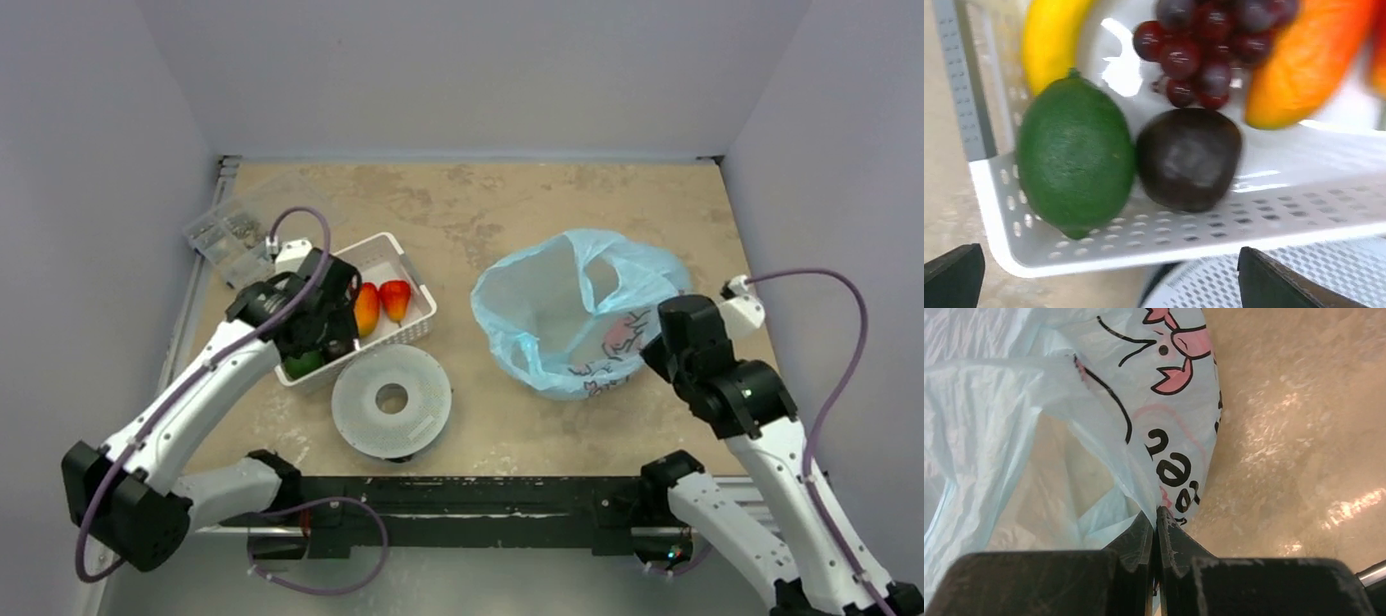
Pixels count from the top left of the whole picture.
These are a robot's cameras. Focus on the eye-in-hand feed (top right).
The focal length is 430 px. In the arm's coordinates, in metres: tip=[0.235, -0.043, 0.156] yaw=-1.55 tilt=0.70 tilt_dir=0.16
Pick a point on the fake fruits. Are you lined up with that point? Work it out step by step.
Fake fruits: pixel (1311, 42)
Where the gripper would land, going straight down: (1142, 189)
Gap right in the image ≈ 0.090 m
Gap up in the image ≈ 0.086 m
Image right, in the arm's axes = (cos(yaw), sin(yaw)) = (cos(-1.55), sin(-1.55)) = (0.021, -1.000)
Image up, in the arm's axes = (-sin(yaw), cos(yaw)) = (1.000, 0.021)
Move = gap right × image right + gap up × image up = 0.090 × (0.021, -1.000) + 0.086 × (1.000, 0.021) = (0.088, -0.088) m
Target = tip + move = (0.235, -0.043) + (0.088, -0.088) = (0.323, -0.131) m
Distance to move = √(0.088² + (-0.088)²) = 0.124 m
Lined up (within 0.02 m)? 0.124 ≥ 0.02, so no
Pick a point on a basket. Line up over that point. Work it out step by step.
Basket: pixel (1301, 226)
Where the gripper would land, going straight down: (1142, 189)
Gap right in the image ≈ 0.086 m
Gap up in the image ≈ -0.006 m
Image right, in the arm's axes = (cos(yaw), sin(yaw)) = (cos(-1.55), sin(-1.55)) = (0.021, -1.000)
Image up, in the arm's axes = (-sin(yaw), cos(yaw)) = (1.000, 0.021)
Move = gap right × image right + gap up × image up = 0.086 × (0.021, -1.000) + (-0.006) × (1.000, 0.021) = (-0.004, -0.086) m
Target = tip + move = (0.235, -0.043) + (-0.004, -0.086) = (0.231, -0.129) m
Distance to move = √((-0.004)² + (-0.086)²) = 0.086 m
Already lined up (within 0.02 m)? 0.086 ≥ 0.02, so no
